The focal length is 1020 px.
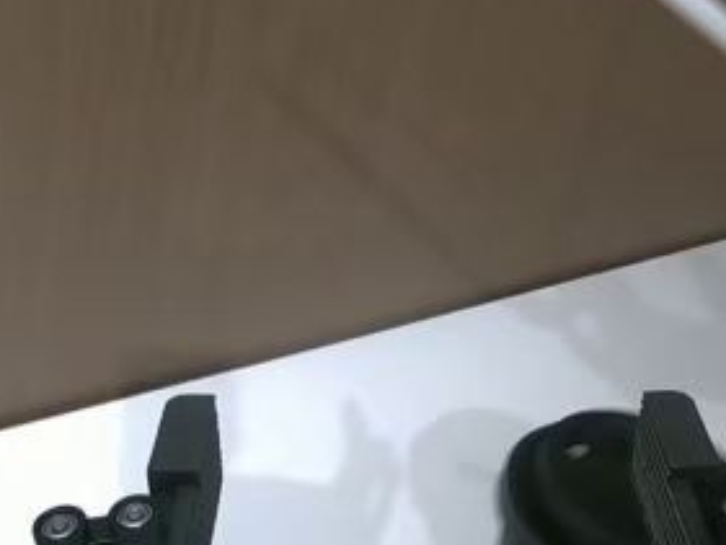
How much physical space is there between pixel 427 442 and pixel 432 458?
11 mm

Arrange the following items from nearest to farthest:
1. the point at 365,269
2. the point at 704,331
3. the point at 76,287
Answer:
the point at 76,287, the point at 365,269, the point at 704,331

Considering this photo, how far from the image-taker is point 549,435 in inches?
12.88

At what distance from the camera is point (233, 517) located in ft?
1.385

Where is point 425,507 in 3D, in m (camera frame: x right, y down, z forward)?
(0.027, 0.102, 0.448)

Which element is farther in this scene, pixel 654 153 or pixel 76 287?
pixel 654 153

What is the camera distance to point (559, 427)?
13.08 inches

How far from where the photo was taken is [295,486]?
0.444 m

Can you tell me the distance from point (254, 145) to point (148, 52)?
0.073 meters

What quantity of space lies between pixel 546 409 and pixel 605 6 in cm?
22.4

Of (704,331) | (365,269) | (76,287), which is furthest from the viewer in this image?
(704,331)

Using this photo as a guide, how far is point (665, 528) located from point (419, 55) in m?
0.356

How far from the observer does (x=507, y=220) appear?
60.2 centimetres

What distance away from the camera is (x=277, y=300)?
0.515 meters

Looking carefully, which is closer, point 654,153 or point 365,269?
point 365,269

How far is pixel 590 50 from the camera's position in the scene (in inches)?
22.40

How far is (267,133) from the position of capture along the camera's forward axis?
0.455 metres

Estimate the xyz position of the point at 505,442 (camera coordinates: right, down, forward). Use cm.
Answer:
(7.0, 8.3, 50.0)

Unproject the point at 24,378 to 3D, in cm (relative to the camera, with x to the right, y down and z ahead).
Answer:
(-14.4, 4.5, 44.0)

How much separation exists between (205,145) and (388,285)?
0.532ft

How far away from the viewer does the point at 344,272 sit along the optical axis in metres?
0.536

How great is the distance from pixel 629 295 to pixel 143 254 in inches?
13.81
